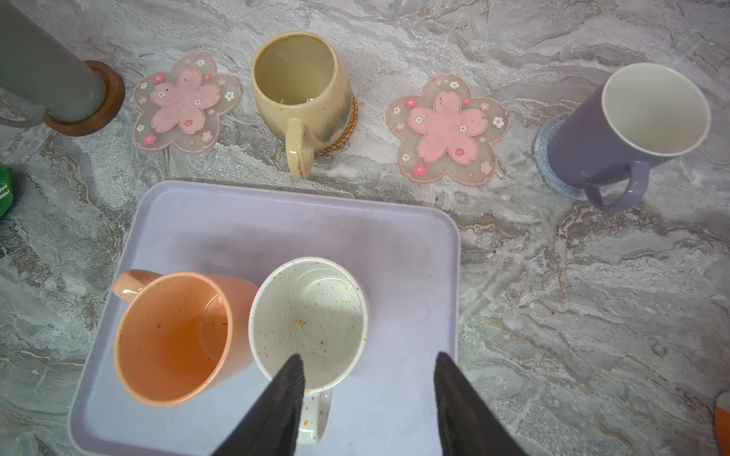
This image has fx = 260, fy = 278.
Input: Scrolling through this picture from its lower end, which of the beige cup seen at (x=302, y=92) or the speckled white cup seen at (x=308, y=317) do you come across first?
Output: the speckled white cup
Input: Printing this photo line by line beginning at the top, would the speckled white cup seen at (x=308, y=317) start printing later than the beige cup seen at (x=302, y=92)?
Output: yes
